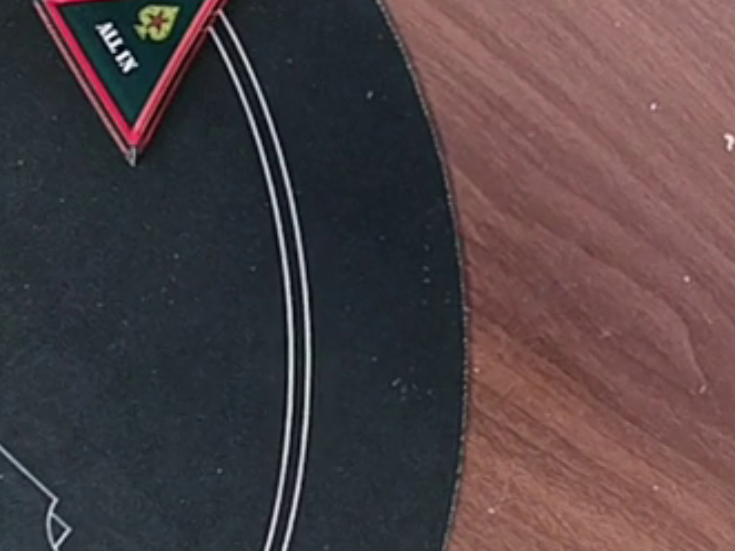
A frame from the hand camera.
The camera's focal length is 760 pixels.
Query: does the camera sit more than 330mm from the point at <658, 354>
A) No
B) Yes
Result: A) No
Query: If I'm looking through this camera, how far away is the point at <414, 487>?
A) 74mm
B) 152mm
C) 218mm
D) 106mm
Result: C) 218mm
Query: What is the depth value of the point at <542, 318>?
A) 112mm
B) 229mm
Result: B) 229mm
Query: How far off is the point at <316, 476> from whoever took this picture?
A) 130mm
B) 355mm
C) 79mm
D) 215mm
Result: D) 215mm
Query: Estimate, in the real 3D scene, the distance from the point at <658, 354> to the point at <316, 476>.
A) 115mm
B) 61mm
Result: A) 115mm
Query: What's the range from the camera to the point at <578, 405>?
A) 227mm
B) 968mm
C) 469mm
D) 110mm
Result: A) 227mm
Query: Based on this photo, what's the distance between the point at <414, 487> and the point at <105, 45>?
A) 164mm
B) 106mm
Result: A) 164mm
